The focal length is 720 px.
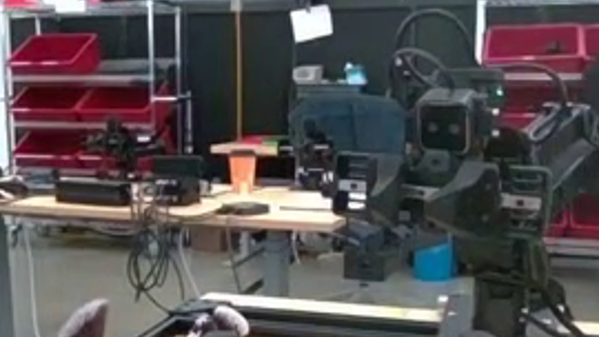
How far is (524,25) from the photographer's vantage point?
14.956 ft

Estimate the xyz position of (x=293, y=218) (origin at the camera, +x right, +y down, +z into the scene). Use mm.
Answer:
(-16, 144, 2021)

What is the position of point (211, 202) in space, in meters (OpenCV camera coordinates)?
(-0.269, 0.109, 2.205)

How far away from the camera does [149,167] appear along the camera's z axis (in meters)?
2.554

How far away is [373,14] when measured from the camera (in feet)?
15.567

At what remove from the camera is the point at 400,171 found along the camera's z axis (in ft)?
1.985

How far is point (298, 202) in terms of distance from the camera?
2.247m

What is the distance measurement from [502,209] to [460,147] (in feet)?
0.203

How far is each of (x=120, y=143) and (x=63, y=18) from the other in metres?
2.628

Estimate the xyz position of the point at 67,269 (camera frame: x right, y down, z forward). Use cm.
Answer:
(-140.5, 61.5, 429.1)

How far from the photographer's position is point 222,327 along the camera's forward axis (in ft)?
2.653

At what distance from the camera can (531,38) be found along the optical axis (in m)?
4.332

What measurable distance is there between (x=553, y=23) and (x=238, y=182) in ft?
9.073

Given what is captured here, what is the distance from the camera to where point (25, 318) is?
10.233 feet

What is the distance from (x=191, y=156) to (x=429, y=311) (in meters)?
1.557

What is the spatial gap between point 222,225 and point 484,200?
4.940 feet

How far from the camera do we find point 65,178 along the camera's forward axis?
237.7 cm
